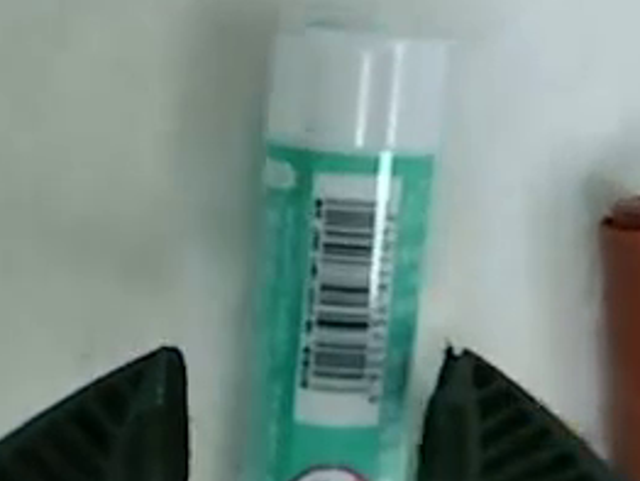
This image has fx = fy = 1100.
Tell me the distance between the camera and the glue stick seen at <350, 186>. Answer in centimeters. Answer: 13 cm
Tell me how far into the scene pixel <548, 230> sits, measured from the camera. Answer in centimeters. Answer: 15 cm
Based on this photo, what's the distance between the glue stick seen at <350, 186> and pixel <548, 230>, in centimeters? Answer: 3 cm
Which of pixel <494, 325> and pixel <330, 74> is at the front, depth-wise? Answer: pixel <330, 74>
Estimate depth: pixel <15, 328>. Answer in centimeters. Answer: 15 cm
